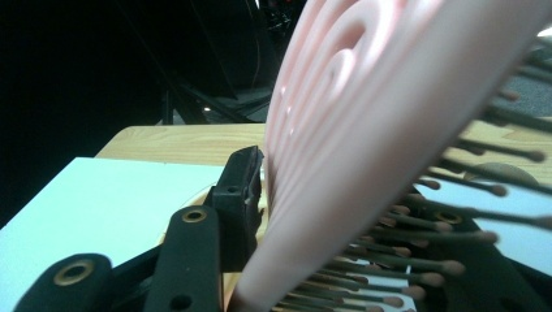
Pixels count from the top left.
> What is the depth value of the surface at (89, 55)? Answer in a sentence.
That's 1.047 meters.
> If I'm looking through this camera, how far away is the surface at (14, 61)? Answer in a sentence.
I'd say 0.853 meters.
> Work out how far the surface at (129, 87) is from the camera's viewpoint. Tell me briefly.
Looks like 1.209 meters.
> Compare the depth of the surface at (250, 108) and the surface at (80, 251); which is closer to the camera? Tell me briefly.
The surface at (80, 251), by the look of it.
